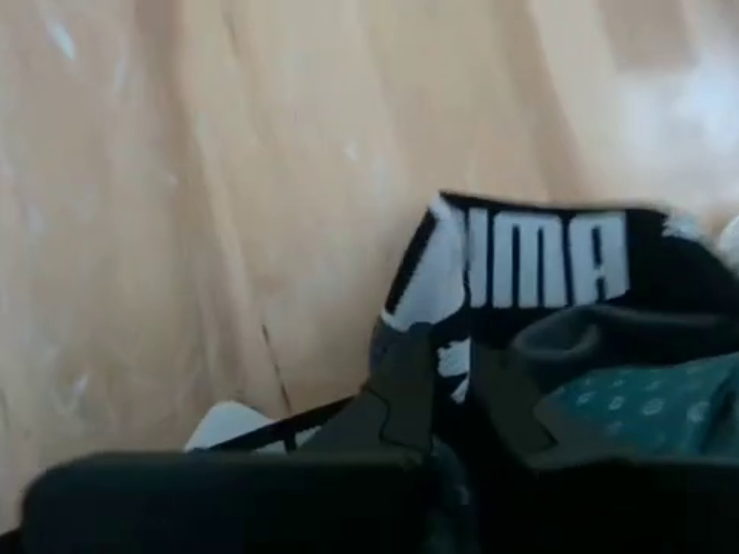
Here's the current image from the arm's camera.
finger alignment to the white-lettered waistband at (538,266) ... Right: 26 mm / up: 15 mm
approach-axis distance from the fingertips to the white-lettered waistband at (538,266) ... 21 mm
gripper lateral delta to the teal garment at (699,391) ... Right: 46 mm
